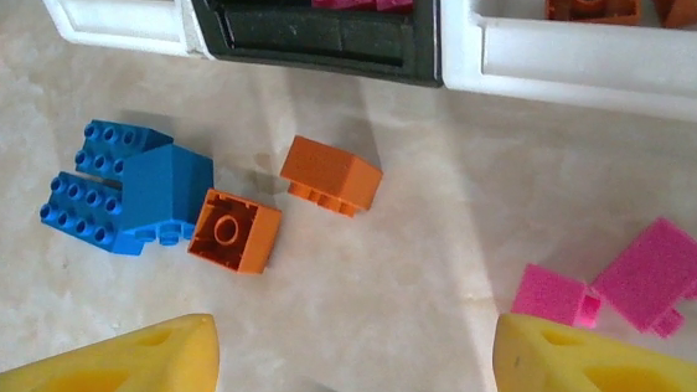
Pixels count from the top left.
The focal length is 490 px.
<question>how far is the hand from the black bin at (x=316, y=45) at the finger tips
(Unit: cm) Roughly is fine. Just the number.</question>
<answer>15</answer>
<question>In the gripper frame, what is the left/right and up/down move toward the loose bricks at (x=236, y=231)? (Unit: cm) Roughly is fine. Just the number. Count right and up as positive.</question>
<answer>[-5, -5]</answer>
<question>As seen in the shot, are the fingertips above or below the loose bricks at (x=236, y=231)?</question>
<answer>below</answer>
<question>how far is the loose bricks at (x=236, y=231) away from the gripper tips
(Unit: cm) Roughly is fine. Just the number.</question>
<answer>14</answer>
